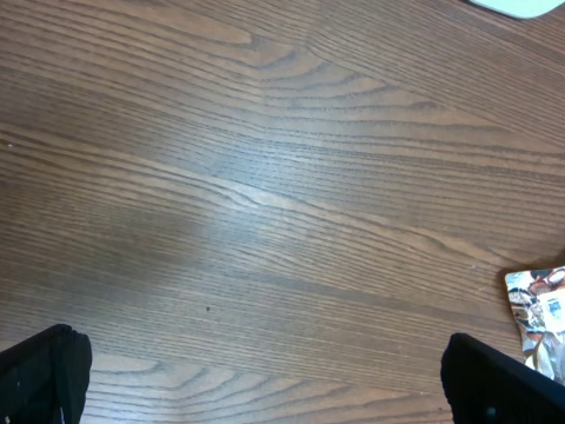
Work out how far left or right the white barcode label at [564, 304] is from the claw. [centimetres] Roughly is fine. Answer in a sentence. With respect to the gripper tips, the lateral displacement of the white barcode label at [564, 304] is 30 centimetres right.
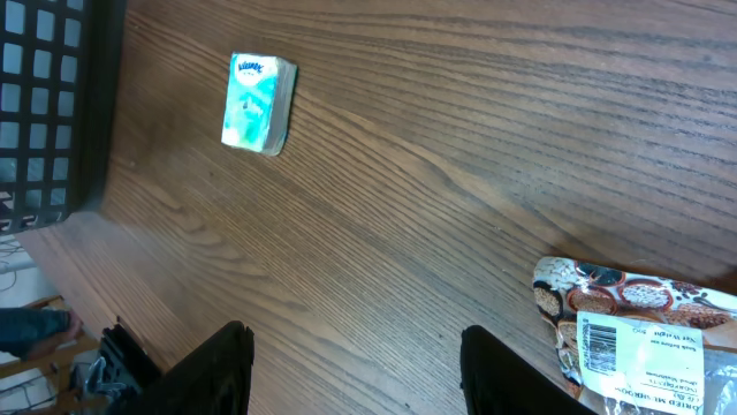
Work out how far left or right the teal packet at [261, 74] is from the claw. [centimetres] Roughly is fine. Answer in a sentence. With respect to the gripper tips, the lateral displacement of the teal packet at [261, 74] is 8 centimetres left.
